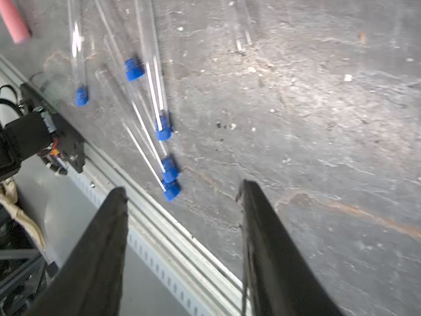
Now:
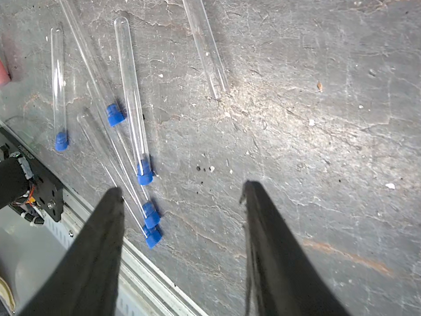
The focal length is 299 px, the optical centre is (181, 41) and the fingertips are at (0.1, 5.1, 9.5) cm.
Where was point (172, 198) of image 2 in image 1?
[191, 154]
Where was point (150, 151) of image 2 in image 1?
[169, 107]
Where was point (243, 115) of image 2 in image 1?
[269, 70]
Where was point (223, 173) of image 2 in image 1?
[245, 131]
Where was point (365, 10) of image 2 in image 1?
out of view
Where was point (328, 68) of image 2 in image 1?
[374, 15]
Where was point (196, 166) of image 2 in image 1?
[216, 123]
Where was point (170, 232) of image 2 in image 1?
[189, 188]
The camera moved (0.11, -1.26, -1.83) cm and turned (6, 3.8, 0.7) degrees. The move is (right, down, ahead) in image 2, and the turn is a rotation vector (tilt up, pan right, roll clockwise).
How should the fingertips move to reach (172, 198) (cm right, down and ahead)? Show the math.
In image 1: (191, 154)
Lens distortion: small
Without the rotation = (191, 154) rotated by (-6, -3.8, -0.7) degrees = (173, 191)
Shift in y = 191 − 198 = -7 px, too small to triangulate
Estimated depth ≈ 30.4 cm
Right of the camera ≈ -0.9 cm
Down from the camera ≈ 14.9 cm
From the fingertips = (right, down, depth) − fingertips = (-0.9, 14.9, 30.4) − (0.1, 5.1, 9.5) = (-1.0, 9.8, 20.9) cm
Between the fingers? no
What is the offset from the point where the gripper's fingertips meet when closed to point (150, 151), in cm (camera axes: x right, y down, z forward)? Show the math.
In image 1: (169, 107)
Lens distortion: small, but non-square pixels can throw off triangulation
Estimated depth ≈ 31.1 cm
Right of the camera ≈ -3.2 cm
Down from the camera ≈ 10.7 cm
From the fingertips = (right, down, depth) − fingertips = (-3.2, 10.7, 31.1) − (0.1, 5.1, 9.5) = (-3.3, 5.6, 21.6) cm
Between the fingers? no
